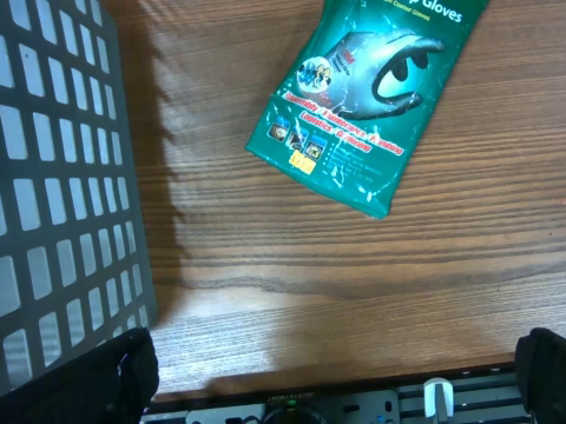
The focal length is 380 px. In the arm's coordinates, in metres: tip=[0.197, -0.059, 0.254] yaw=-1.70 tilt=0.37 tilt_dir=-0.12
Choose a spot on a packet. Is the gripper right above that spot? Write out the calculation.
Packet: pixel (342, 124)
Where the gripper would land: (340, 224)
Gap right in the image ≈ 0.000 m
Gap up in the image ≈ 0.090 m
Image right, in the arm's axes = (cos(yaw), sin(yaw)) = (cos(-1.70), sin(-1.70)) = (-0.129, -0.992)
Image up, in the arm's axes = (-sin(yaw), cos(yaw)) = (0.992, -0.129)
Move = gap right · image right + gap up · image up = 0.000 · (-0.129, -0.992) + 0.090 · (0.992, -0.129) = (0.089, -0.012) m
Target = tip + move = (0.197, -0.059) + (0.089, -0.012) = (0.286, -0.071) m
Length of the move = √(0.089² + (-0.012)²) = 0.090 m
Lined up (within 0.02 m)? 0.090 ≥ 0.02, so no
